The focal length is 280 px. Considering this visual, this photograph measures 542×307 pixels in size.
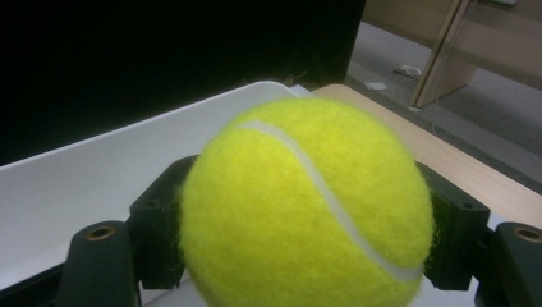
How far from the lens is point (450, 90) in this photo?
172.3 cm

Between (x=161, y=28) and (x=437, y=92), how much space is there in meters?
1.515

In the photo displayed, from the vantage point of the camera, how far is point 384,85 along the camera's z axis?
1803 millimetres

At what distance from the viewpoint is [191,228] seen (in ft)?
0.210

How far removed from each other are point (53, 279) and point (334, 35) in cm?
136.5

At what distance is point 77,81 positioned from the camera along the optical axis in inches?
39.17

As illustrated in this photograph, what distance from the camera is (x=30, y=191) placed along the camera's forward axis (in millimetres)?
191

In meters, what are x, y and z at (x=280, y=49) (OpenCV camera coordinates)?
(0.051, -0.526, 1.405)

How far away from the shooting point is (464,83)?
181.3 centimetres

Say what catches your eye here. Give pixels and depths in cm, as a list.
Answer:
- ball (301,205): 5.4 cm

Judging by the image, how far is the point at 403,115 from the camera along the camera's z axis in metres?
1.560

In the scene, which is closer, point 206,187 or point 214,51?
point 206,187

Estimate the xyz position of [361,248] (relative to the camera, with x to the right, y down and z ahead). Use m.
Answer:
(0.018, 0.019, 0.055)

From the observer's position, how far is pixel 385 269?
5.8 cm

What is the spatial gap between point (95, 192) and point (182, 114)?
0.303 feet

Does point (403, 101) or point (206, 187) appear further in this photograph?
point (403, 101)

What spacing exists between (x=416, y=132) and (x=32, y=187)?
451 mm

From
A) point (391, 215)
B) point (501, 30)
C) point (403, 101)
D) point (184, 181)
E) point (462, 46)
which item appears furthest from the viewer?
point (403, 101)
